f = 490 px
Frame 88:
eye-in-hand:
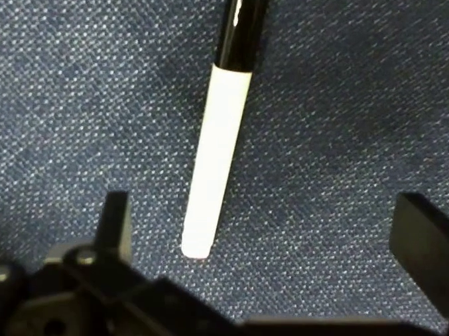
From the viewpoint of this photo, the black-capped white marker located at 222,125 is 21.5 centimetres away.
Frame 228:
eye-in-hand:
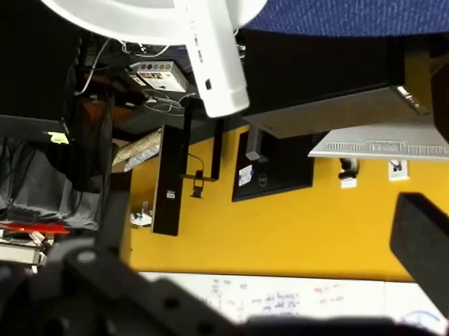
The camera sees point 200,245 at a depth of 261.6 centimetres.
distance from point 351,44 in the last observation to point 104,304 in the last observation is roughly 127.7 centimetres
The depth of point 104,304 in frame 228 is 9.8 centimetres.
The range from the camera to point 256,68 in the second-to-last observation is 23.0 centimetres.
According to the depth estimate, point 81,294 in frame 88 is 10.6 centimetres from the camera.
